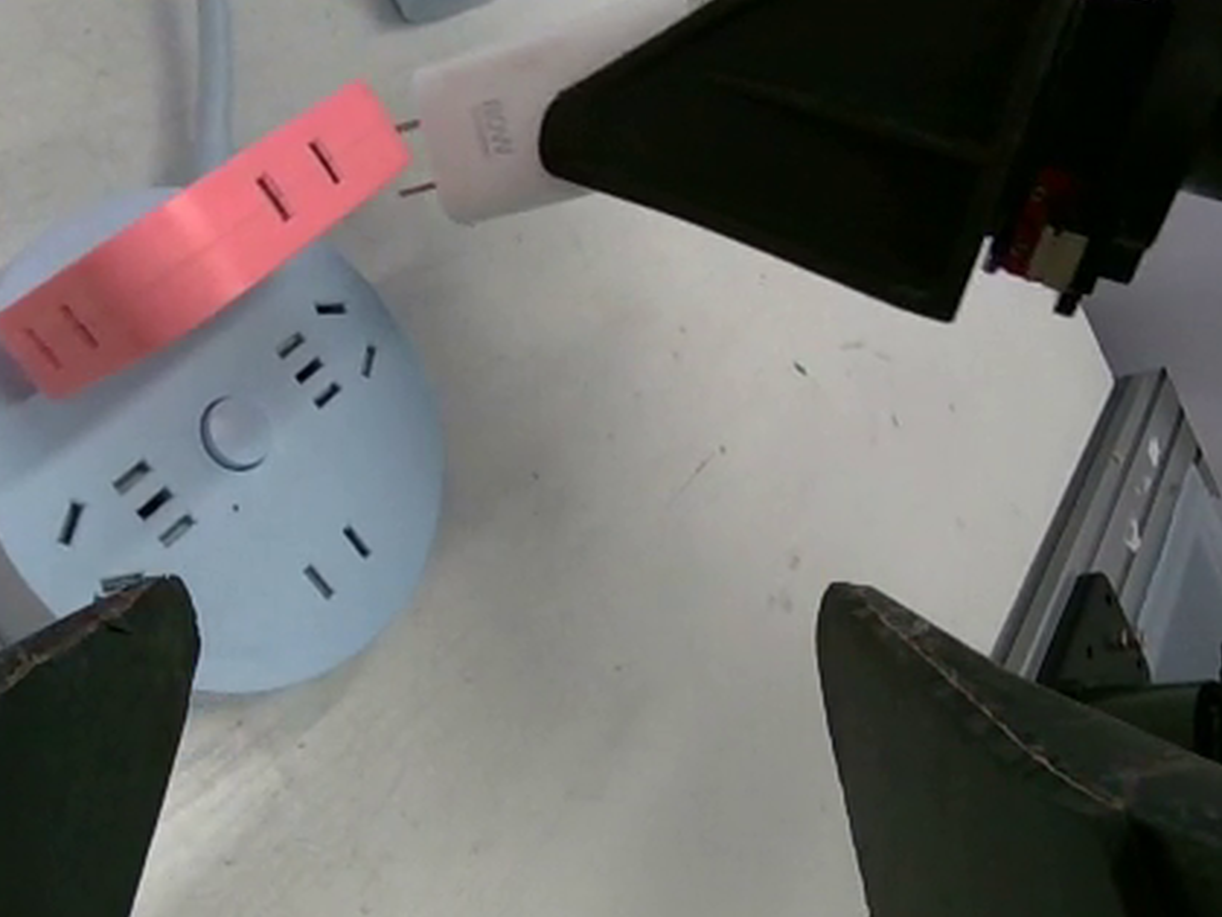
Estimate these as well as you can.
Which way do you tap the white plug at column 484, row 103, left or right in this view, to close the gap between it and the pink plug block at column 141, row 292? Answer: left
If you scanned the image starting at its left edge, which would you reach last, the pink plug block at column 141, row 292 or the white plug? Answer: the white plug
If the image is read out row by row starting from the top, is the pink plug block at column 141, row 292 reached after the white plug? Answer: yes
Plotting raw top-origin pixel (x, y) centers on a standard y-up chart, which point sits nearer the chart's bottom, the pink plug block at column 141, row 292 or the white plug? Answer: the white plug
